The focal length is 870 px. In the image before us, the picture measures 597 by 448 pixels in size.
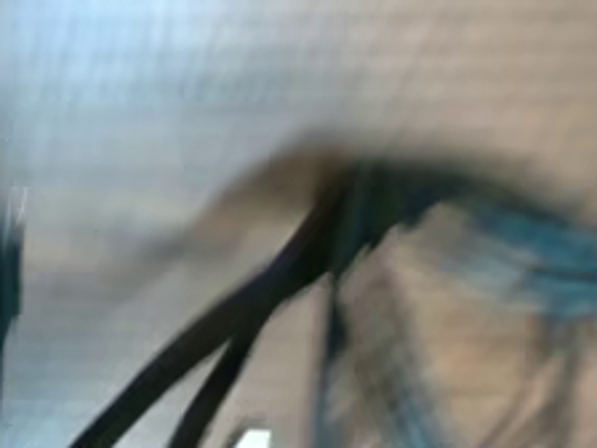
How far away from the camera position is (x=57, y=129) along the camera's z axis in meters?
0.187

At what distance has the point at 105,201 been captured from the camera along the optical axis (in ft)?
0.642

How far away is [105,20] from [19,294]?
6.5 cm

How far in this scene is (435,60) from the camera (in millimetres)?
221

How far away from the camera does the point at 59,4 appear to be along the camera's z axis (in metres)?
0.182

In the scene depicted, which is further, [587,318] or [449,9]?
[587,318]

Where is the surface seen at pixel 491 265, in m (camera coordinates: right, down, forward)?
(0.051, 0.011, 0.243)

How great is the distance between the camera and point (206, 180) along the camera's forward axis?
204 mm

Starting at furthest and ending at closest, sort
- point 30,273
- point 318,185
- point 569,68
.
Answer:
point 569,68
point 318,185
point 30,273

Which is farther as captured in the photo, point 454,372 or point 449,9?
point 454,372

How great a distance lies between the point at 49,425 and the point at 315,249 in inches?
3.09

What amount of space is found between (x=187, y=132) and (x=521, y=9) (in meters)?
0.092

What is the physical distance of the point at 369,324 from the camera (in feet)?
0.760

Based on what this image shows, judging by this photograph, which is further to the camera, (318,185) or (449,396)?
(449,396)

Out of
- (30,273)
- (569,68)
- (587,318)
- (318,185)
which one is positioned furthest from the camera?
(587,318)

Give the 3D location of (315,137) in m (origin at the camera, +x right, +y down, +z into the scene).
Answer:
(0.003, -0.021, 0.213)

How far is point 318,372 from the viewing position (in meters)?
0.229

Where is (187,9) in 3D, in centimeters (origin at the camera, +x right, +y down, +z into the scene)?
(-2.5, -4.8, 19.3)

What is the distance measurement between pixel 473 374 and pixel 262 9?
118 mm

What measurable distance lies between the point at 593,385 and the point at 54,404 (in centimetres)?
15.9

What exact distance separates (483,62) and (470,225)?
4.2cm

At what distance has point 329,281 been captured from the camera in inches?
8.81

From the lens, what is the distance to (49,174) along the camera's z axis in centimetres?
18.9
